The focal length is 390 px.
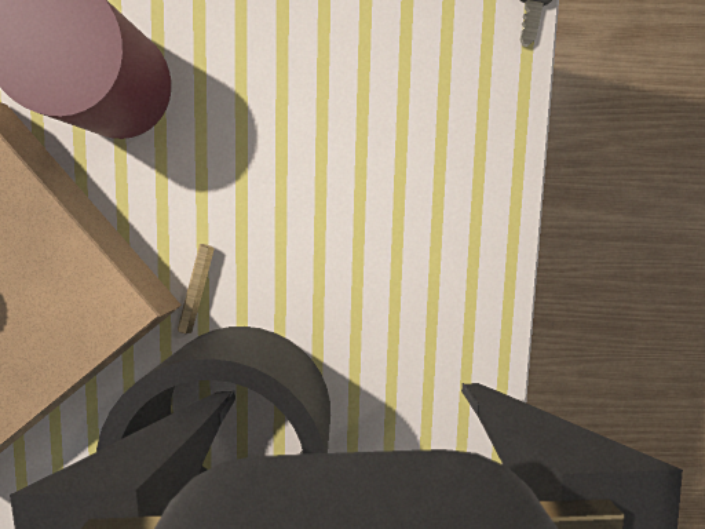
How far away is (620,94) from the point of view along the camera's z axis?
35.28 inches

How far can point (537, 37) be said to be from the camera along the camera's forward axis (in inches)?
7.34

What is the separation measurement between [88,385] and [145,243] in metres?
0.081

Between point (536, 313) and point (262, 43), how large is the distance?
0.940 meters

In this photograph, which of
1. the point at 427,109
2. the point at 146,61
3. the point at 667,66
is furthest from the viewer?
the point at 667,66

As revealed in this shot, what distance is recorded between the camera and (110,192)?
0.628 feet

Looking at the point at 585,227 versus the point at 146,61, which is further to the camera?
the point at 585,227

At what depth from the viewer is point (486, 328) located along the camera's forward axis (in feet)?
0.662

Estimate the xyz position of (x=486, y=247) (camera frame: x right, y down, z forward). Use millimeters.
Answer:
(69, -9, 197)

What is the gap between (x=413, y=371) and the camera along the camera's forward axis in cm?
20.4

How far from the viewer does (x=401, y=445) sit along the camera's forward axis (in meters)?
0.208

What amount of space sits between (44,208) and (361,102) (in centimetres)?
15.0

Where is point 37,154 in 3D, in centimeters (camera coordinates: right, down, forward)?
(-14.5, -5.1, 17.9)

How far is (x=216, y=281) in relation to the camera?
0.197 meters

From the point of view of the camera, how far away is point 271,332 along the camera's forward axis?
19.9cm

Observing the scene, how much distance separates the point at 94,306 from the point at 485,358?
0.191 meters

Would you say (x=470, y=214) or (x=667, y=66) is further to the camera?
(x=667, y=66)

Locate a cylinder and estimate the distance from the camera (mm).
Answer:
(83, 65), 146 mm
